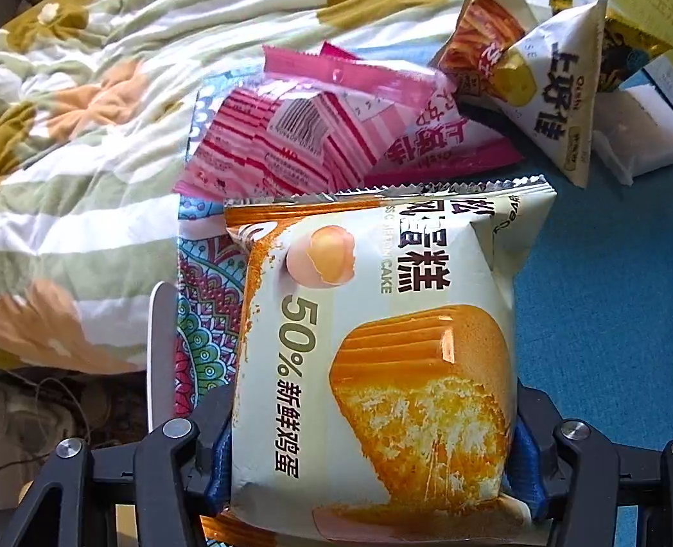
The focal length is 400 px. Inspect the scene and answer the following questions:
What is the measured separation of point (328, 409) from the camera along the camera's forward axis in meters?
0.072

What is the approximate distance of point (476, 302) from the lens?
0.244 feet

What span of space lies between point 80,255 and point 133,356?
0.544ft

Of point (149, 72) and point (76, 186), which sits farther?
point (149, 72)

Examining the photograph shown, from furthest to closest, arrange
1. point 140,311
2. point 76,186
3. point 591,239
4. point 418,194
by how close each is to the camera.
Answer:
point 76,186 → point 140,311 → point 591,239 → point 418,194

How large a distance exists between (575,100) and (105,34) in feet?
3.322

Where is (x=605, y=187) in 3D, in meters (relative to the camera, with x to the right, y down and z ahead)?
(0.172, -0.054, 0.208)

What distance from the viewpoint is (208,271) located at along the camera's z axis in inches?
8.74

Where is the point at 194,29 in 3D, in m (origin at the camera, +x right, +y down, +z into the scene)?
(-0.308, -0.495, 0.671)

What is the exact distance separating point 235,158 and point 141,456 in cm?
15.4

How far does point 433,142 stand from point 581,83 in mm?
94

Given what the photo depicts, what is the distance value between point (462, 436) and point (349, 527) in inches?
1.15

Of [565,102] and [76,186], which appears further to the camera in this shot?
[76,186]

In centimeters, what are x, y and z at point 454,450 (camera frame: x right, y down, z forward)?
(2.1, 3.3, 6.5)

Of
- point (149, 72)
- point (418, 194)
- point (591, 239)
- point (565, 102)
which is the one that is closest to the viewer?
point (418, 194)

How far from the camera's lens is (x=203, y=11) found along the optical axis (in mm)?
668

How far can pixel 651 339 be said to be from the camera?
0.166m

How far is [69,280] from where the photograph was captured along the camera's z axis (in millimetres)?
483

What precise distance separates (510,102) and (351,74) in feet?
0.296

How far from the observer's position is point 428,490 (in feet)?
0.207

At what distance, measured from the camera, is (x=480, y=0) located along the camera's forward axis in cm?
17.7

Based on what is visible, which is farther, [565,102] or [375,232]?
[565,102]

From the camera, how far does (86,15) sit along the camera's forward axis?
26.92 inches
